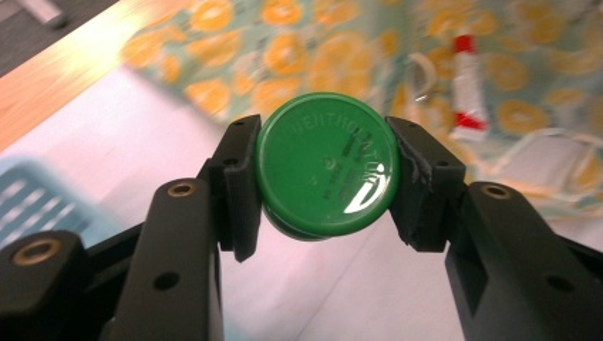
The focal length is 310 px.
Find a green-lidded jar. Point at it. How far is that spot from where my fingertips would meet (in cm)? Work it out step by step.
Where the fingertips would meet: at (315, 157), depth: about 10.8 cm
Green-lidded jar: at (326, 174), depth: about 7.8 cm
Ahead = object depth - fingertip depth = 7.8 - 10.8 = -3.0 cm
Right of the fingertips: about 0.2 cm
Down from the fingertips: about 0.6 cm
Distance = sqrt(ahead^2 + right^2 + down^2) = sqrt((-3.0)^2 + 0.2^2 + 0.6^2) = 3.1 cm
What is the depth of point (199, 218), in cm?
6.3
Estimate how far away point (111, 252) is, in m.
0.064
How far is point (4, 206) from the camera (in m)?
0.193
